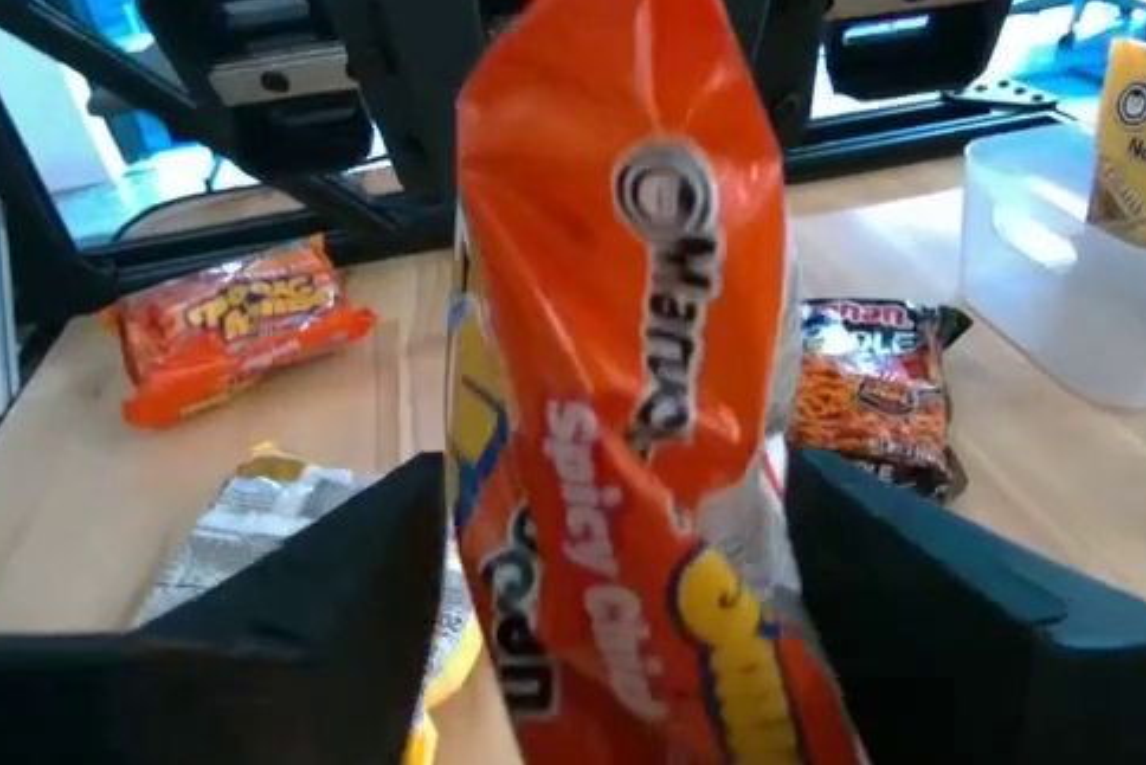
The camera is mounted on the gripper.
1. Tell me the distance from the camera to the white bin. A rough figure will do.
322 millimetres
2. Would a ruler show the orange Maruchan packet located at <256, 313> as wider than 61 millimetres? Yes or no?
yes
